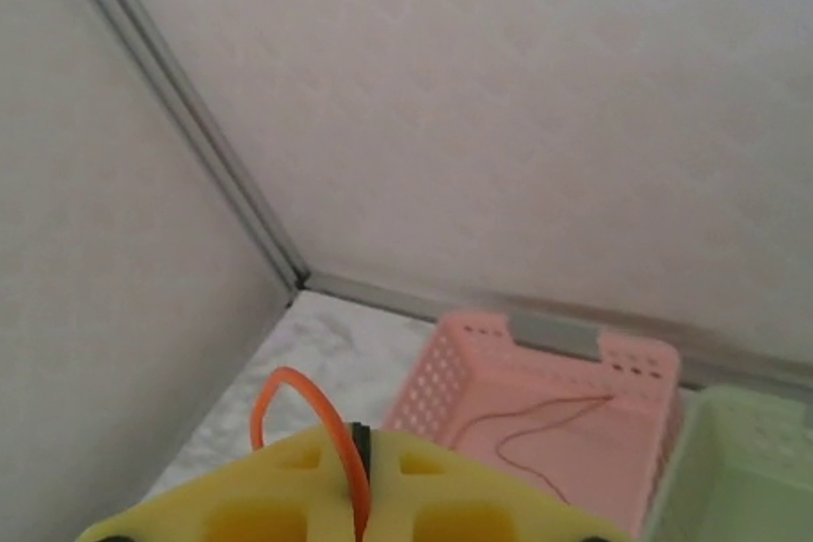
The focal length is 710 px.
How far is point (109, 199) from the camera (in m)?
0.748
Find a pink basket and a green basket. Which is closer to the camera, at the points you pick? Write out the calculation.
Pink basket: at (599, 460), depth ≈ 56.5 cm
Green basket: at (771, 523), depth ≈ 48.4 cm
Depths: 48.4 < 56.5
Answer: green basket
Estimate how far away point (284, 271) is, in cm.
93.2
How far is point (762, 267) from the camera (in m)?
0.493
